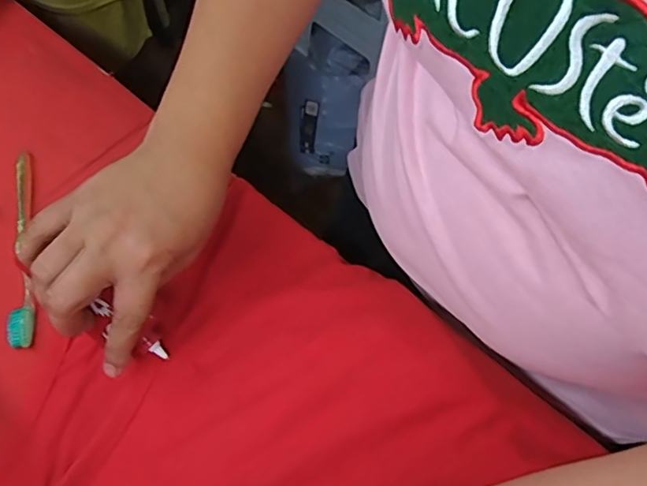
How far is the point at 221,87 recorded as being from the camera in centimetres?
35.9

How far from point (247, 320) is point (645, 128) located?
0.305m

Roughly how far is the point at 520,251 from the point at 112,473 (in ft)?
0.950

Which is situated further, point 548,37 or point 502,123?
point 502,123

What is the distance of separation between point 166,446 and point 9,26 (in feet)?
1.531

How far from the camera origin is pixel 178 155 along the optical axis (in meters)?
0.361

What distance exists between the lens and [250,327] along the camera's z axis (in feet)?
1.345

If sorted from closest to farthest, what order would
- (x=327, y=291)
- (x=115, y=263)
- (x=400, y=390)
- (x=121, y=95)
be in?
(x=115, y=263) < (x=400, y=390) < (x=327, y=291) < (x=121, y=95)

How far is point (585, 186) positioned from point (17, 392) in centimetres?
41.2

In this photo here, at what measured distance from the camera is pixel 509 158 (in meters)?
0.222

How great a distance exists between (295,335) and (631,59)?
29.2 cm

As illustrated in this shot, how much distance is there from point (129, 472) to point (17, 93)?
1.258 ft

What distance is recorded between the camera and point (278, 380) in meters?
0.387

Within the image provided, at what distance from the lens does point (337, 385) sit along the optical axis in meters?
0.382

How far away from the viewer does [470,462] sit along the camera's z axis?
0.357 meters

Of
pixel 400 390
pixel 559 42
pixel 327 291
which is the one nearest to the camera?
pixel 559 42

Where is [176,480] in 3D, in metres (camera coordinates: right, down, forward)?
(-0.094, 0.152, 0.351)

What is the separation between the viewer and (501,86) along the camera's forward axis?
0.675 ft

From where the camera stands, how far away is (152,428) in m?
0.371

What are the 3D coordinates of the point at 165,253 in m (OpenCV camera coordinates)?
(-0.101, 0.007, 0.348)

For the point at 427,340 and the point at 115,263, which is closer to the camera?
the point at 115,263

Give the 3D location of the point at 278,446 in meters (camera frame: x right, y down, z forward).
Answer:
(-0.030, 0.134, 0.360)
